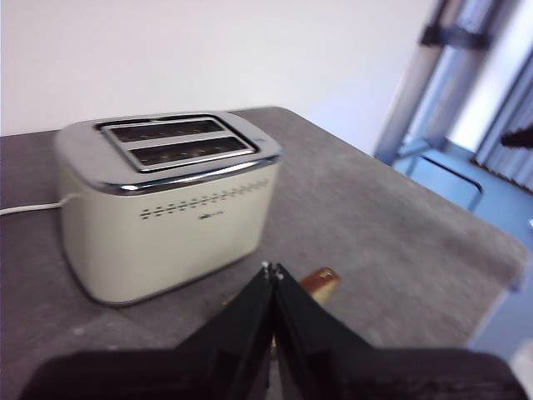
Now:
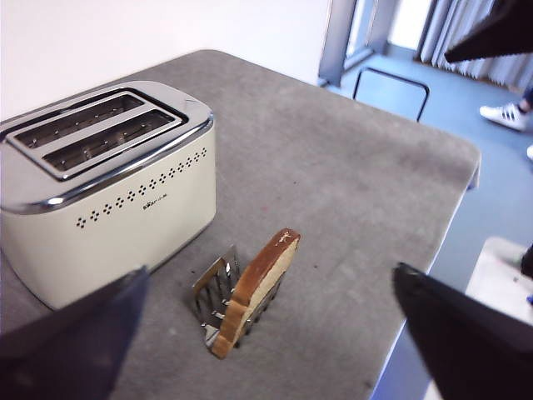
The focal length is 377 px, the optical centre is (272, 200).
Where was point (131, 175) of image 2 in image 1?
[198, 184]
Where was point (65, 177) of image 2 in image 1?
[144, 170]
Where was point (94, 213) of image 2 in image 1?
[158, 209]
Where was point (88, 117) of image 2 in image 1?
[172, 131]
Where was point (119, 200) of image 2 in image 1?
[182, 204]
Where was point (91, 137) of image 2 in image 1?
[172, 146]
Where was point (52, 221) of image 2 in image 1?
[121, 205]
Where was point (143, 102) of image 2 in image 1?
[223, 129]
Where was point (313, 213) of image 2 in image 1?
[350, 271]
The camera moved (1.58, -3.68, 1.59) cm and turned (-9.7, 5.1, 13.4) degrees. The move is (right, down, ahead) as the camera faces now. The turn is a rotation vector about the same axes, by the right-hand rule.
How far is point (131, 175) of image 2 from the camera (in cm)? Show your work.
Match in image 1: (198, 184)
Lens distortion: small
Without the rotation = (198, 184) rotated by (9.7, -5.1, -13.4) degrees = (152, 141)
Disparity in y = 141 - 175 = -34 px
Pixels from centre = 141 - 200 = -59 px
Depth = (focal length * move down - pixels from centre * move ahead) / disparity = (377 * (-3.68) - (-59) * 1.59) / (-34) = (-1387.36 - (-93.81)) / (-34) = -1293.55 / (-34) = 38.0 cm
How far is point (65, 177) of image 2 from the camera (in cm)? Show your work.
Match in image 1: (144, 170)
Lens distortion: small
Without the rotation = (144, 170) rotated by (9.7, -5.1, -13.4) degrees = (91, 139)
Disparity in y = 139 - 177 = -38 px
Pixels from centre = 139 - 200 = -61 px
Depth = (focal length * move down - pixels from centre * move ahead) / disparity = (377 * (-3.68) - (-61) * 1.59) / (-38) = (-1387.36 - (-96.99)) / (-38) = -1290.37 / (-38) = 34.0 cm
